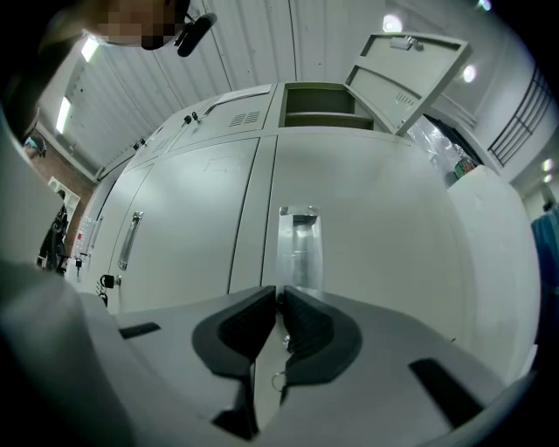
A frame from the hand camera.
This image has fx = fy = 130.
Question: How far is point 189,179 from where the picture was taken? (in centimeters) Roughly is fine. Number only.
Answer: 19

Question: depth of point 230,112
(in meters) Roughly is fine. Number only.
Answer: 0.30

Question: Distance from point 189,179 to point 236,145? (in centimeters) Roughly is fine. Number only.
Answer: 10

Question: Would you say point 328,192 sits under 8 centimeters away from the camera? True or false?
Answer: False.

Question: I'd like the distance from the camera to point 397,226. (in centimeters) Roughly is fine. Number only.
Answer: 12

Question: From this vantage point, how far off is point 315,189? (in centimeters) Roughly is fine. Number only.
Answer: 15

